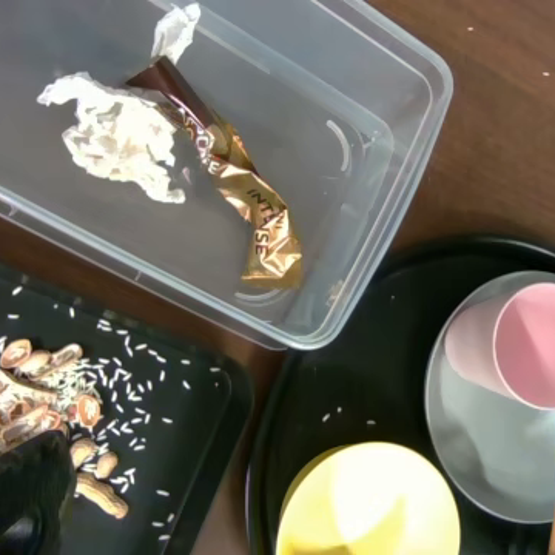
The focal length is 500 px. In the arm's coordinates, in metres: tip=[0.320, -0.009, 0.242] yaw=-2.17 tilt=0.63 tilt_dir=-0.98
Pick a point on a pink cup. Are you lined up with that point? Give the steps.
Pink cup: at (523, 338)
Spot straight below the gripper: (218, 371)
Gap right in the picture: about 0.189 m
Gap up in the picture: about 0.023 m
Picture right, in the arm's axes = (cos(yaw), sin(yaw)) = (cos(-2.17), sin(-2.17)) = (-0.564, -0.826)
Picture up, in the arm's axes = (-sin(yaw), cos(yaw)) = (0.826, -0.564)
Move = gap right * picture right + gap up * picture up = 0.189 * (-0.564, -0.826) + 0.023 * (0.826, -0.564) = (-0.088, -0.169) m
Target = tip + move = (0.320, -0.009) + (-0.088, -0.169) = (0.232, -0.178) m
Length of the move = sqrt((-0.088)^2 + (-0.169)^2) = 0.191 m
Lined up (within 0.02 m)? 0.191 >= 0.02, so no
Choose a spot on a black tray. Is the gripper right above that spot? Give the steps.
Black tray: at (181, 463)
Spot straight below the gripper: (218, 371)
Gap right in the picture: about -0.022 m
Gap up in the picture: about -0.058 m
Picture right, in the arm's axes = (cos(yaw), sin(yaw)) = (cos(-2.17), sin(-2.17)) = (-0.564, -0.826)
Picture up, in the arm's axes = (-sin(yaw), cos(yaw)) = (0.826, -0.564)
Move = gap right * picture right + gap up * picture up = -0.022 * (-0.564, -0.826) + (-0.058) * (0.826, -0.564) = (-0.036, 0.051) m
Target = tip + move = (0.320, -0.009) + (-0.036, 0.051) = (0.284, 0.042) m
Length of the move = sqrt((-0.036)^2 + 0.051^2) = 0.062 m
Lined up (within 0.02 m)? 0.062 >= 0.02, so no
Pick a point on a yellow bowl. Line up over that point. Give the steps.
Yellow bowl: at (369, 500)
Spot straight below the gripper: (218, 371)
Gap right in the picture: about 0.106 m
Gap up in the picture: about -0.090 m
Picture right, in the arm's axes = (cos(yaw), sin(yaw)) = (cos(-2.17), sin(-2.17)) = (-0.564, -0.826)
Picture up, in the arm's axes = (-sin(yaw), cos(yaw)) = (0.826, -0.564)
Move = gap right * picture right + gap up * picture up = 0.106 * (-0.564, -0.826) + (-0.090) * (0.826, -0.564) = (-0.134, -0.037) m
Target = tip + move = (0.320, -0.009) + (-0.134, -0.037) = (0.186, -0.046) m
Length of the move = sqrt((-0.134)^2 + (-0.037)^2) = 0.139 m
Lined up before the move (within 0.02 m)? 0.139 >= 0.02, so no
